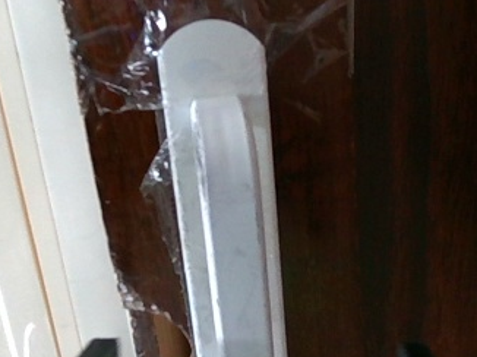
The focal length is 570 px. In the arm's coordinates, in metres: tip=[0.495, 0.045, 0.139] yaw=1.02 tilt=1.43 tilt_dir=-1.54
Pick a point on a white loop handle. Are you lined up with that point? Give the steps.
White loop handle: at (231, 287)
Spot straight below the gripper: (283, 323)
Error right in the image ≈ -0.001 m
Error up in the image ≈ 0.022 m
Image right, in the arm's axes = (cos(yaw), sin(yaw)) = (cos(1.02), sin(1.02)) = (0.523, 0.852)
Image up, in the arm's axes = (-sin(yaw), cos(yaw)) = (-0.852, 0.523)
Move = error right * image right + error up * image up = -0.001 * (0.523, 0.852) + 0.022 * (-0.852, 0.523) = (-0.019, 0.011) m
New position = tip + move = (0.495, 0.045) + (-0.019, 0.011) = (0.476, 0.056) m
Distance to move = sqrt((-0.019)^2 + 0.011^2) = 0.022 m
Lined up (within 0.02 m)? 0.022 >= 0.02, so no
